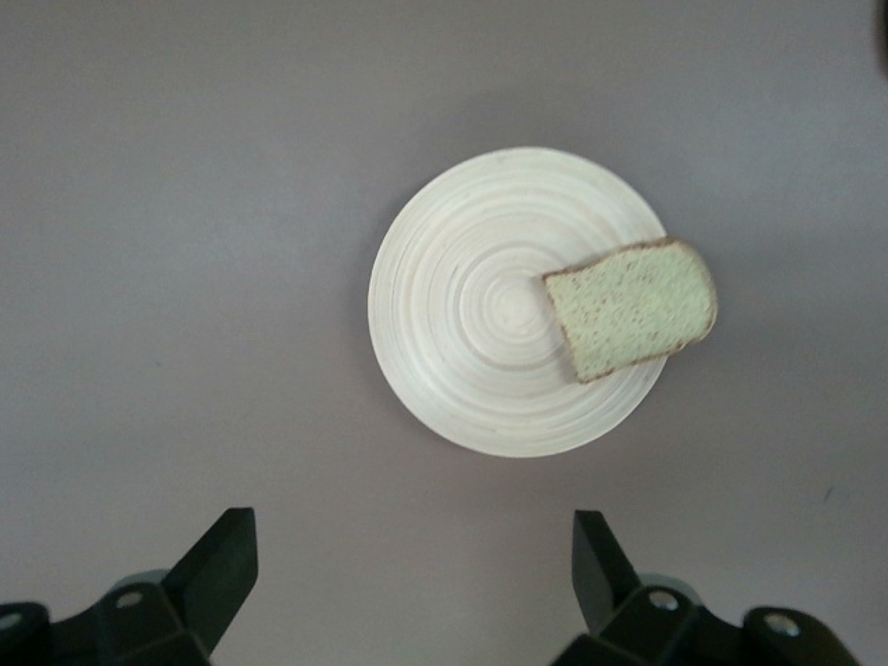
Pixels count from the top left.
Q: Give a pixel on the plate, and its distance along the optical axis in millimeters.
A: (472, 335), 558 millimetres
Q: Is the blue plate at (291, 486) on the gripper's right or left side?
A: No blue plate in view
